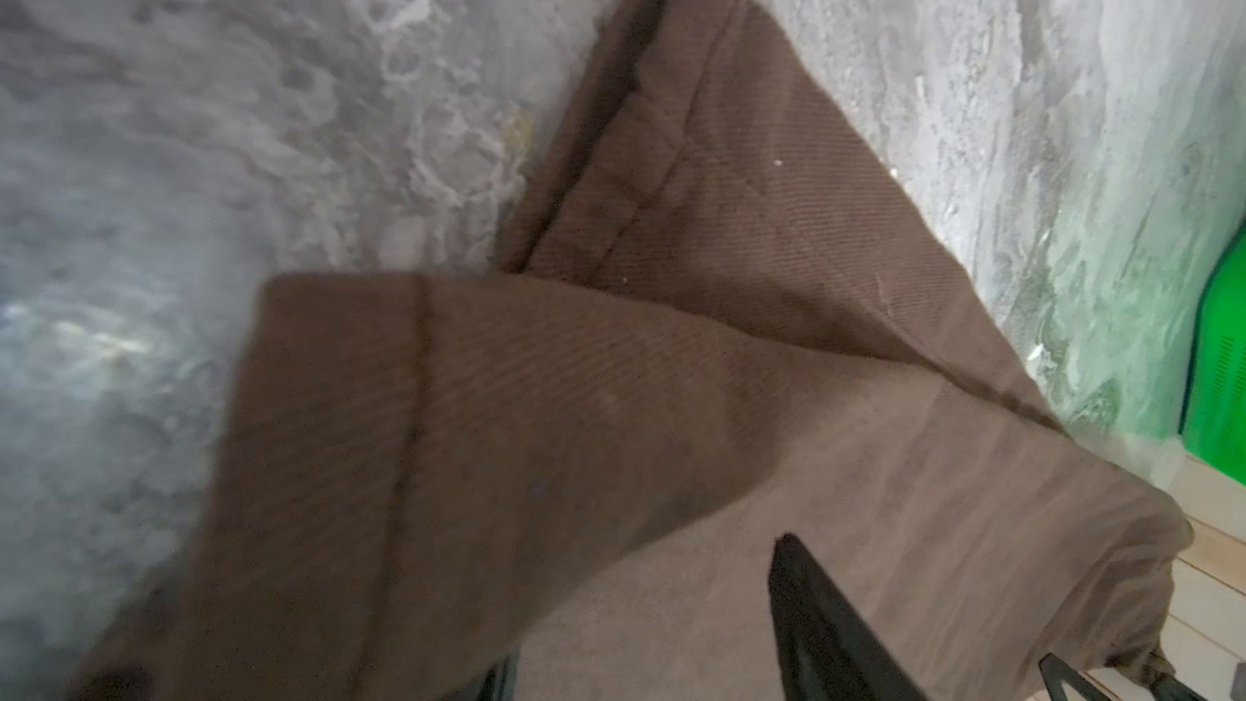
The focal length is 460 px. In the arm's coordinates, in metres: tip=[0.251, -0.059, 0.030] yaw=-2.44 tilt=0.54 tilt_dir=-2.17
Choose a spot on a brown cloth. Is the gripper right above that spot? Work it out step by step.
Brown cloth: pixel (750, 323)
Spot straight below the gripper: (603, 509)
Offset right in the picture: about 0.039 m
Offset up in the picture: about 0.037 m
Picture right, in the arm's axes = (cos(yaw), sin(yaw)) = (cos(-2.44), sin(-2.44)) = (-0.764, -0.645)
Picture up, in the arm's axes = (-sin(yaw), cos(yaw)) = (0.645, -0.764)
Move = offset right * picture right + offset up * picture up = 0.039 * (-0.764, -0.645) + 0.037 * (0.645, -0.764) = (-0.006, -0.053) m
New position = tip + move = (0.251, -0.059) + (-0.006, -0.053) = (0.245, -0.112) m
Length of the move = sqrt((-0.006)^2 + (-0.053)^2) = 0.053 m
Lined up (within 0.02 m)? 0.053 >= 0.02, so no
